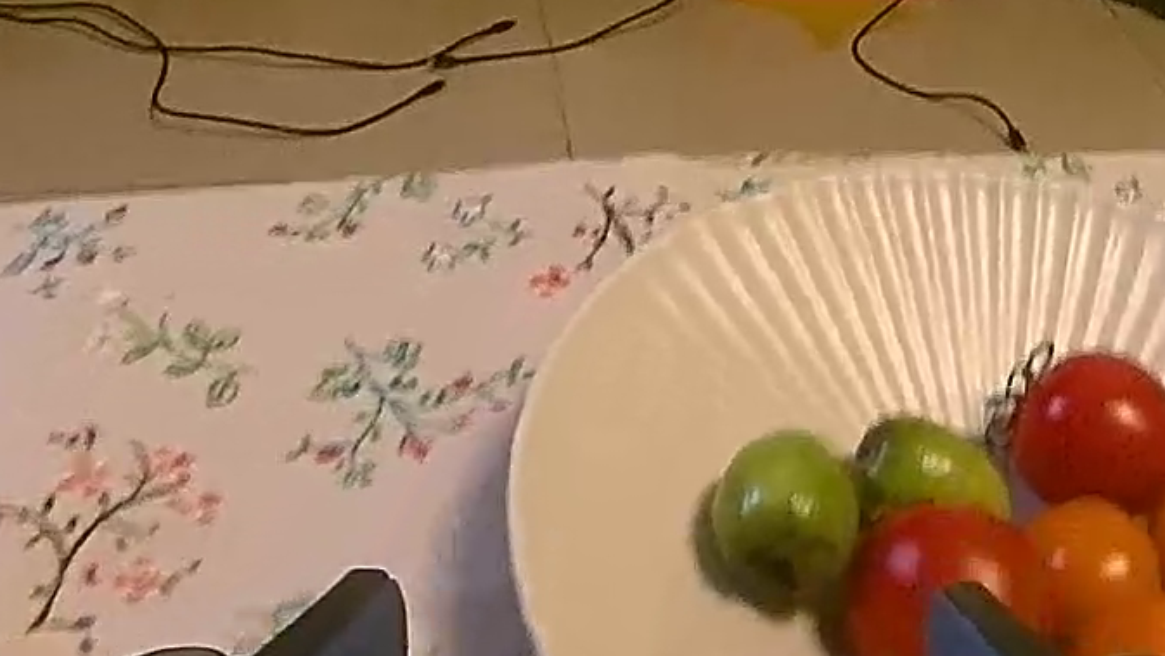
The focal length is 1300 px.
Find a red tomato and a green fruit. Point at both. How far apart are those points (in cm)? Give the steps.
Red tomato: at (930, 547), depth: about 22.4 cm
Green fruit: at (786, 501), depth: about 22.7 cm
Gap across the image: about 2.7 cm
Depth gap = 22.7 - 22.4 = 0.3 cm
Distance = sqrt(gap across the image^2 + depth gap^2) = sqrt(2.7^2 + 0.3^2) = 2.7 cm
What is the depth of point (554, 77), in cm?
104.1
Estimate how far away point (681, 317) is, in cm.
27.2
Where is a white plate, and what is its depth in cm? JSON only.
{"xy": [824, 305], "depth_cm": 29.0}
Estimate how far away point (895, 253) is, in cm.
30.0
